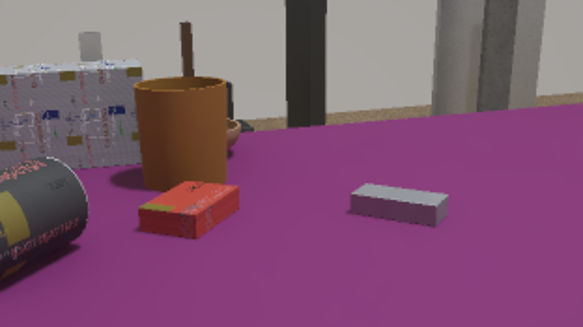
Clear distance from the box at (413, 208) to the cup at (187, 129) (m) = 0.153
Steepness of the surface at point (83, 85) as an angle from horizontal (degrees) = 90
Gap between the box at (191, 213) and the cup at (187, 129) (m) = 0.031
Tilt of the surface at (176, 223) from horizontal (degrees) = 89
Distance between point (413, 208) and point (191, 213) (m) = 0.189
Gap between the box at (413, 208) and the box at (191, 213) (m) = 0.102
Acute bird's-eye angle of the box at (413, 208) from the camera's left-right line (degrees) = 28
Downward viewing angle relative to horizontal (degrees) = 15
